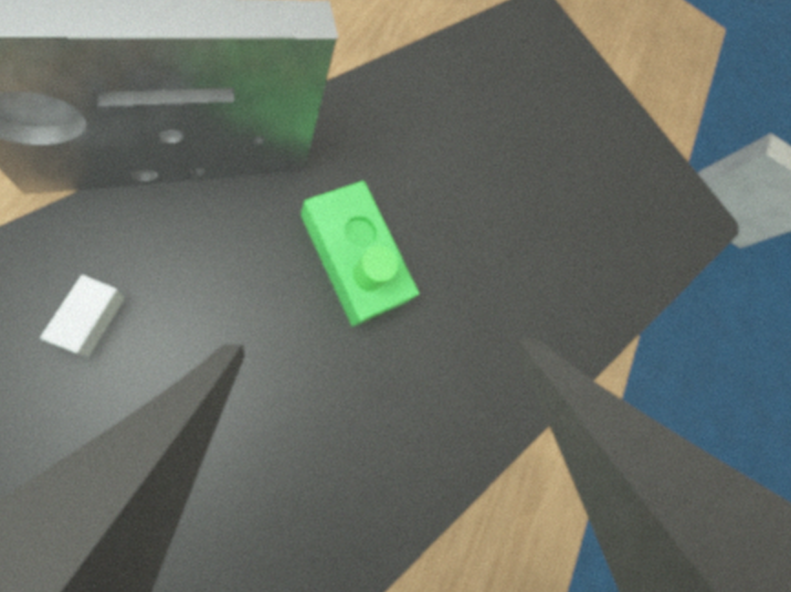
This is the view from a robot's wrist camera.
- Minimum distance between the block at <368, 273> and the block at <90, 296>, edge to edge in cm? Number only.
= 13
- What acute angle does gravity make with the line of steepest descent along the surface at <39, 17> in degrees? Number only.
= 90
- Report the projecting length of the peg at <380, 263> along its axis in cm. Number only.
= 3
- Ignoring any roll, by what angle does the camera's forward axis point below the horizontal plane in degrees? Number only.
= 69
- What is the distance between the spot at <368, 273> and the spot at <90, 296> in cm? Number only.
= 17
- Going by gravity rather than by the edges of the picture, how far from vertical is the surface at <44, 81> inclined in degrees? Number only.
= 0
